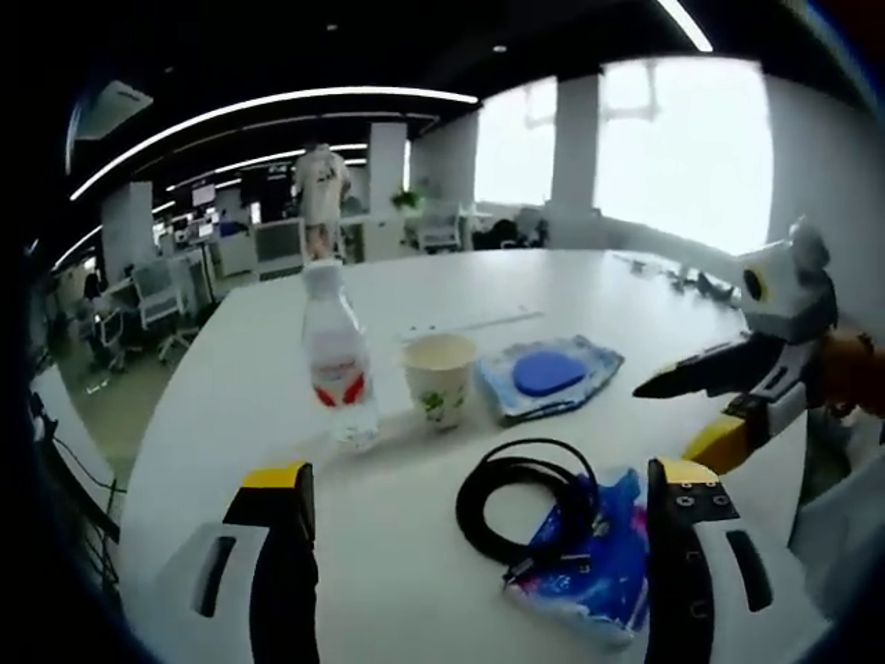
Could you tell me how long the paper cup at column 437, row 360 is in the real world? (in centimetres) 9.8
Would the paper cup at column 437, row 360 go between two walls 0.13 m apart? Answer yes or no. Yes
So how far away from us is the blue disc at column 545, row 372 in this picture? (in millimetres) 372
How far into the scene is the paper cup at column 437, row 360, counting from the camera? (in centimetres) 28.7
